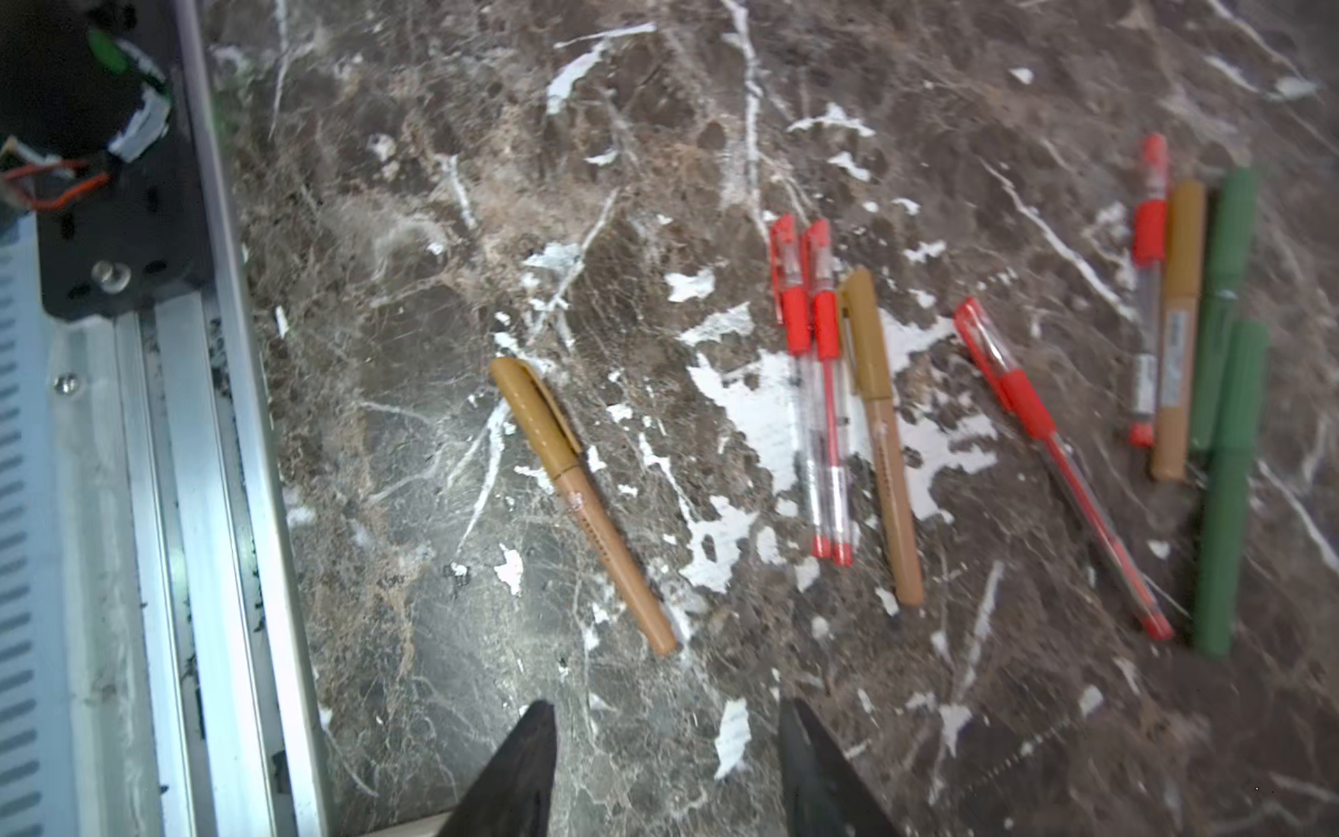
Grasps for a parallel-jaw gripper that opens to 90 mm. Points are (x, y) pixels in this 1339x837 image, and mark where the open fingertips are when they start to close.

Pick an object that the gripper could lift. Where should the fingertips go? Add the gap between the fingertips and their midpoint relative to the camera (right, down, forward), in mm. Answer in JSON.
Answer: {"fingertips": [[1016, 465], [1073, 438]], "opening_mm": 29, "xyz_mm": [170, 14, 209]}

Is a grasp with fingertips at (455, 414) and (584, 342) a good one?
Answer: No

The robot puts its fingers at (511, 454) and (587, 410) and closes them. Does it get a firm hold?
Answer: Yes

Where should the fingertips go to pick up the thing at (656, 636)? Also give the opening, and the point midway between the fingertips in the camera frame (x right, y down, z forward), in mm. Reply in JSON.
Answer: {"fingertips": [[548, 522], [616, 476]], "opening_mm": 34, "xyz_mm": [-35, 32, 205]}

